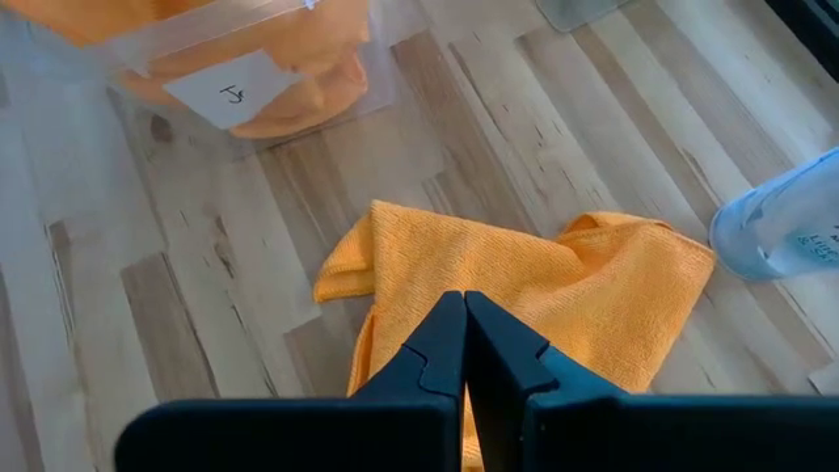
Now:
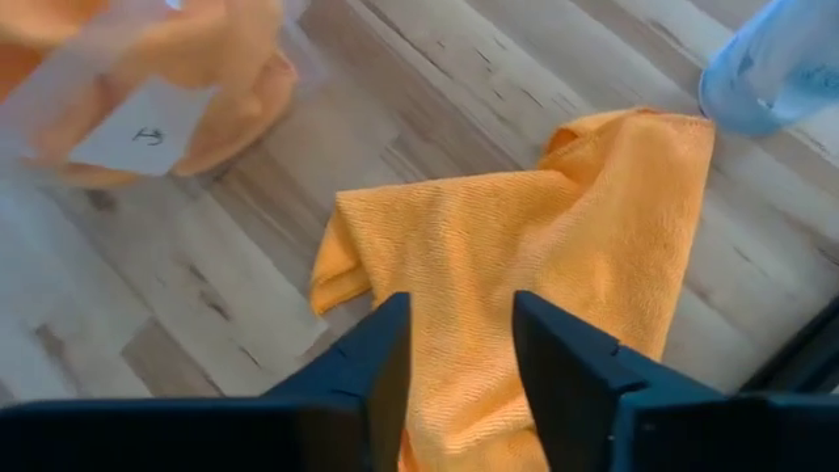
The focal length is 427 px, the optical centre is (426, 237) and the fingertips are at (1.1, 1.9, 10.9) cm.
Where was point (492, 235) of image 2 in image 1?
[497, 284]
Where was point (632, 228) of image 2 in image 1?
[621, 321]
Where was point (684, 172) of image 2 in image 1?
[680, 288]
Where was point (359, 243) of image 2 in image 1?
[378, 250]
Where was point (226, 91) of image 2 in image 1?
[304, 79]
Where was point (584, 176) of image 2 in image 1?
[593, 261]
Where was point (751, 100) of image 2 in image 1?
[753, 246]
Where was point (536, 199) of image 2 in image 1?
[546, 267]
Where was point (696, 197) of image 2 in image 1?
[683, 313]
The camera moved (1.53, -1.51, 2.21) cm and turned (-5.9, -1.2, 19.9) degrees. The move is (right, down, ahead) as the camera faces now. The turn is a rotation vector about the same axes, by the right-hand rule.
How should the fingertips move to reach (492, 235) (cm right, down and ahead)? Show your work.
Match in image 1: (497, 284)
Lens distortion: small
Without the rotation = (497, 284) rotated by (5.9, 1.2, -19.9) degrees = (510, 212)
Disparity in y = 212 - 235 = -23 px
Pixels from centre = 212 - 237 = -25 px
Depth = (focal length × move down - pixels from centre × move ahead) / disparity = (427 × (-1.51) - (-25) × 2.21) / (-23) = (-644.77 - (-55.25)) / (-23) = -589.52 / (-23) = 25.6 cm
Right of the camera = (x - centre x) × depth / focal length = (492 - 426) × 25.6 / 427 = 4.0 cm
Down from the camera = (y - centre y) × depth / focal length = (235 - 237) × 25.6 / 427 = -0.1 cm
Offset = (right, down, depth) - fingertips = (4.0, -0.1, 25.6) - (1.1, 1.9, 10.9) = (2.9, -2.0, 14.7) cm
Between the fingers? no
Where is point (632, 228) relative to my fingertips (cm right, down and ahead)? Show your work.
Match in image 1: (621, 321)
Lens distortion: small
Without the rotation = (621, 321) rotated by (5.9, 1.2, -19.9) degrees = (640, 205)
Disparity in y = 205 - 228 = -23 px
Pixels from centre = 205 - 237 = -32 px
Depth = (focal length × move down - pixels from centre × move ahead) / disparity = (427 × (-1.51) - (-32) × 2.21) / (-23) = (-644.77 - (-70.72)) / (-23) = -574.05 / (-23) = 25.0 cm
Right of the camera = (x - centre x) × depth / focal length = (632 - 426) × 25.0 / 427 = 12.1 cm
Down from the camera = (y - centre y) × depth / focal length = (228 - 237) × 25.0 / 427 = -0.5 cm
Offset = (right, down, depth) - fingertips = (12.1, -0.5, 25.0) - (1.1, 1.9, 10.9) = (11.0, -2.4, 14.1) cm
Between the fingers? no
